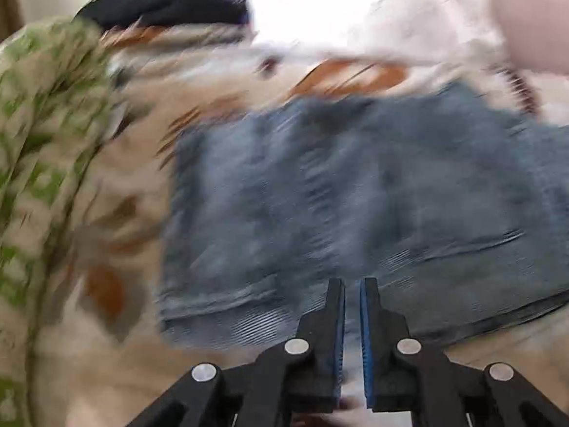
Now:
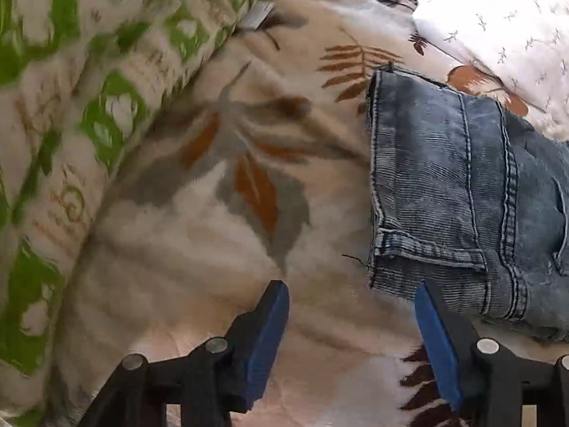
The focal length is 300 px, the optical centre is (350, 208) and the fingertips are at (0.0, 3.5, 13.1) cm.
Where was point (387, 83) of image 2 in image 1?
[183, 146]
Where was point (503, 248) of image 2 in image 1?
[316, 264]
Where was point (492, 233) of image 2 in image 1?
[298, 253]
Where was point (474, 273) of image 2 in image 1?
[259, 305]
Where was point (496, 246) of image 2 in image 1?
[305, 265]
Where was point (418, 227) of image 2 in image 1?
[195, 282]
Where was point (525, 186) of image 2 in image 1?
[339, 181]
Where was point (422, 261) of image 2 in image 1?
[193, 315]
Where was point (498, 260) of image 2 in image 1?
[306, 281]
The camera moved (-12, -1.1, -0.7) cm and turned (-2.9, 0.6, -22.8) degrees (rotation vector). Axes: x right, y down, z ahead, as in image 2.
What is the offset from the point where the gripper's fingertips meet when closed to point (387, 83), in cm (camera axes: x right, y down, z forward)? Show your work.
In image 1: (183, 146)
Lens distortion: too large to triangulate
Depth ≈ 19.2 cm
Right of the camera ≈ 2.6 cm
Down from the camera ≈ -8.6 cm
Offset = (right, down, depth) - fingertips = (2.6, -8.6, 19.2) - (0.0, 3.5, 13.1) = (2.6, -12.1, 6.1) cm
If I closed now, would that point be between the fingertips? no
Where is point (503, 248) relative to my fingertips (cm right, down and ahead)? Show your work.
In image 1: (316, 264)
Lens distortion: too large to triangulate
Depth ≈ 15.6 cm
Right of the camera ≈ 8.9 cm
Down from the camera ≈ 2.3 cm
Offset = (right, down, depth) - fingertips = (8.9, 2.3, 15.6) - (0.0, 3.5, 13.1) = (8.9, -1.2, 2.5) cm
If I closed now, would that point be between the fingertips? no
